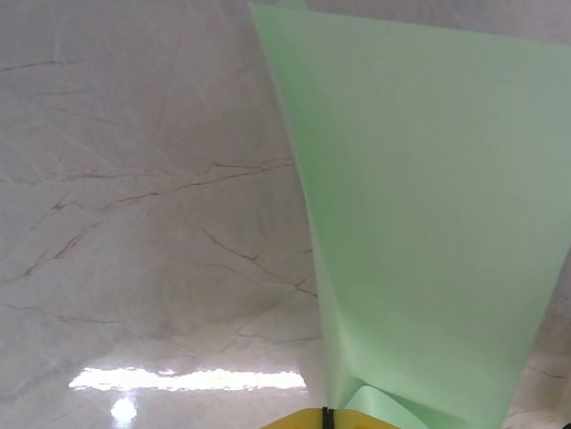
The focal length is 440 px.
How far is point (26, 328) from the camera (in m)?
0.111
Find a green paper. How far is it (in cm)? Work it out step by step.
Position in the image: (451, 146)
Endpoints: (390, 393), (447, 29)
Size in pixels = sqrt((447 - 390)**2 + (393 - 29)**2) = 368 px
Real size ~ 11.0 cm
Distance from the camera = focal length * real size / size in pixels = 440 * 11.0 / 368 = 13.2 cm
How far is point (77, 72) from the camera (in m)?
0.101
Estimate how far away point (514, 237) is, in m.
0.139
